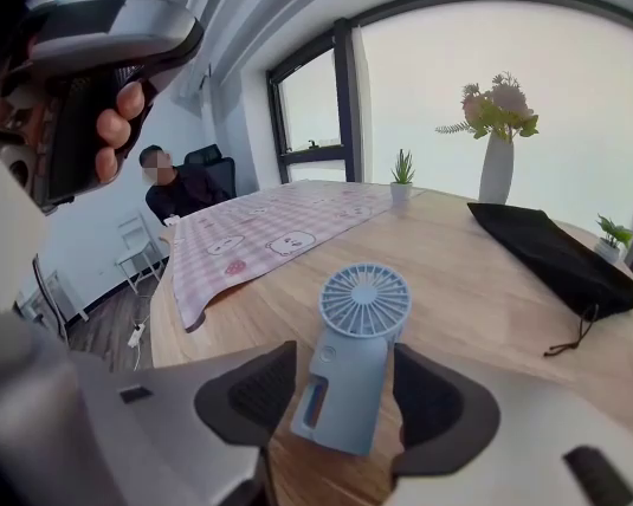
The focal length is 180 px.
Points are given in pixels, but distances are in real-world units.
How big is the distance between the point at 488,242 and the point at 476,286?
0.448 feet

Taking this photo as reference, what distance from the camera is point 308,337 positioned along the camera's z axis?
14.9 cm

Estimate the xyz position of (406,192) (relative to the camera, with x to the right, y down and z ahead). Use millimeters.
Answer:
(242, -170, 436)

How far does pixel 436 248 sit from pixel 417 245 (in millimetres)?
30

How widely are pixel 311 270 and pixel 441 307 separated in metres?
0.161

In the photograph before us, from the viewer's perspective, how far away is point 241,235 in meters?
0.392

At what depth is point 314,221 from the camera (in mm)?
394

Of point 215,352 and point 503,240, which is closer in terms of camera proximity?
point 215,352

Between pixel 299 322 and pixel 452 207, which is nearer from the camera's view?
pixel 299 322

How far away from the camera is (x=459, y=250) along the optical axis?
0.712 feet

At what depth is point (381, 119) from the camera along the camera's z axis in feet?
2.921

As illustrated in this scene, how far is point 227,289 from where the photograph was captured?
9.13 inches

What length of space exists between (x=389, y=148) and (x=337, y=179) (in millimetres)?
488

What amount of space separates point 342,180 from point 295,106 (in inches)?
32.67

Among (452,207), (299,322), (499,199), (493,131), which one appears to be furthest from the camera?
(452,207)

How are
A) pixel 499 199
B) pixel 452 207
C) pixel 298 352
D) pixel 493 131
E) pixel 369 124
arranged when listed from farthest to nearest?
1. pixel 369 124
2. pixel 452 207
3. pixel 499 199
4. pixel 493 131
5. pixel 298 352

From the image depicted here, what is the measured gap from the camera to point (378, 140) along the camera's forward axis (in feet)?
3.197

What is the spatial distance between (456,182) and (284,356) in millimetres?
1059

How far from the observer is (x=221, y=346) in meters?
0.154

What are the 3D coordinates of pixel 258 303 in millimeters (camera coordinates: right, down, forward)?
(-67, 57, 199)

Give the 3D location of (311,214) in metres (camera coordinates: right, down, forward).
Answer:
(-0.013, -0.095, 0.441)

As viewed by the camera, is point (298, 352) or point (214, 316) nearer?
point (298, 352)

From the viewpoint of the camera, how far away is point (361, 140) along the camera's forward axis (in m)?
1.021
